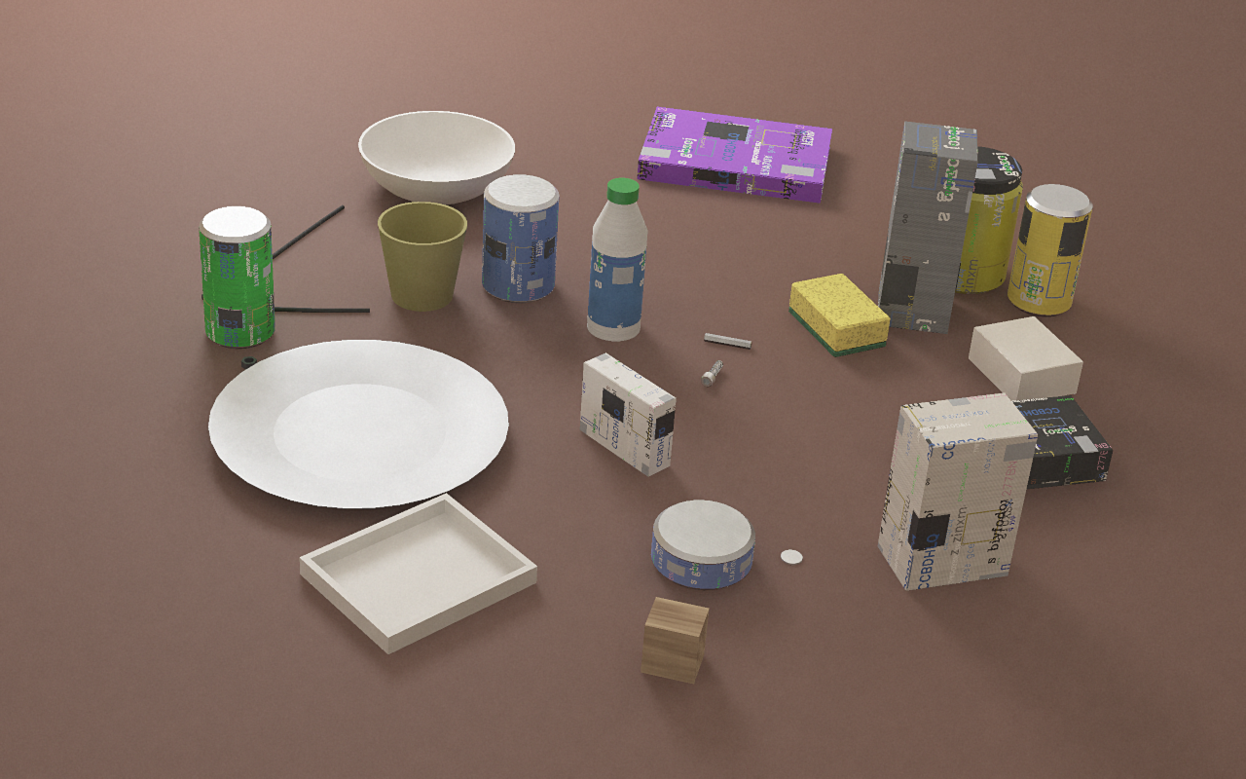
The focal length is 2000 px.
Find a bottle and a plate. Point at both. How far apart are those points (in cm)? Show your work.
Bottle: at (617, 265), depth ≈ 191.2 cm
Plate: at (358, 424), depth ≈ 180.8 cm
Difference across the image ≈ 27.7 cm
Depth difference = 191.2 − 180.8 = 10.4 cm
Straight-line distance = √(difference across the image² + depth difference²) = √(27.7² + 10.4²) = 29.6 cm
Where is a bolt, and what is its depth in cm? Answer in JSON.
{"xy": [712, 374], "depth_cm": 189.8}
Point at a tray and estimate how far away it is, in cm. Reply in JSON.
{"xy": [418, 572], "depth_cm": 163.9}
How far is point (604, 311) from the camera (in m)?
1.943
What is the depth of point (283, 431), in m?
1.790
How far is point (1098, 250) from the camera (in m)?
2.174
